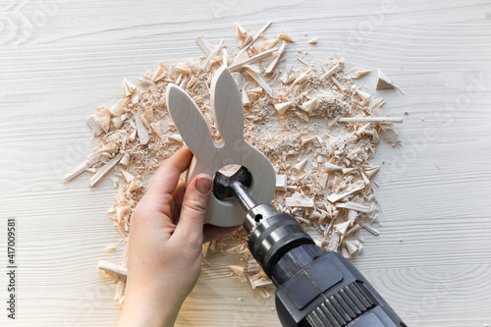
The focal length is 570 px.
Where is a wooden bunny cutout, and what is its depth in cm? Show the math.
Position in the image: (224, 148)
Endpoints: (175, 85), (242, 223)
Size in the image = √((242 - 175)² + (223 - 85)²) = 153 px
Physical size ≈ 13.9 cm
Depth = focal length · physical size / size in the image = 570 · 13.9 / 153 = 51.8 cm
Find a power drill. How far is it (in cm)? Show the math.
Position in the image: (303, 268)
Endpoints: (215, 182), (406, 325)
Size in the image = √((406 - 215)² + (325 - 182)²) = 239 px
Physical size ≈ 19.4 cm
Depth = focal length · physical size / size in the image = 570 · 19.4 / 239 = 46.3 cm
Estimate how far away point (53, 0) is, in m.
0.624
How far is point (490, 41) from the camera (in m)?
0.625
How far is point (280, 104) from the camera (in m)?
0.591
